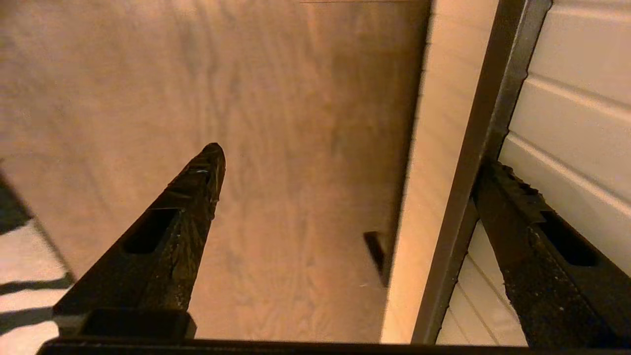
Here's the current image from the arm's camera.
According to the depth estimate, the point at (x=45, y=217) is 15.2 inches from the camera.
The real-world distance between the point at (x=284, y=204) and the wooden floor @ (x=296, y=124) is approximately 4.7 inches.
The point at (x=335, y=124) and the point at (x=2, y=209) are 16.0 inches apart.
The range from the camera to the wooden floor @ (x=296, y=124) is 15.0 inches.
